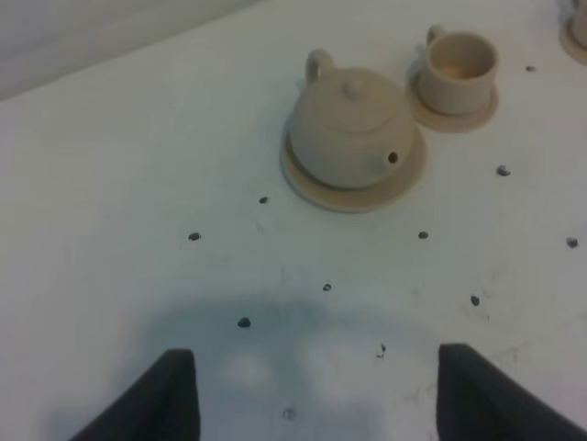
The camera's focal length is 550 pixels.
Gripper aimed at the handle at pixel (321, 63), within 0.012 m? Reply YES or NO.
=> NO
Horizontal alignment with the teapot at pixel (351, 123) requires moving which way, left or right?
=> right
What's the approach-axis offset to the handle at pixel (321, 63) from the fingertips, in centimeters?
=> 31.0
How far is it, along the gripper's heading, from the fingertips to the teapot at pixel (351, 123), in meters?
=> 0.253
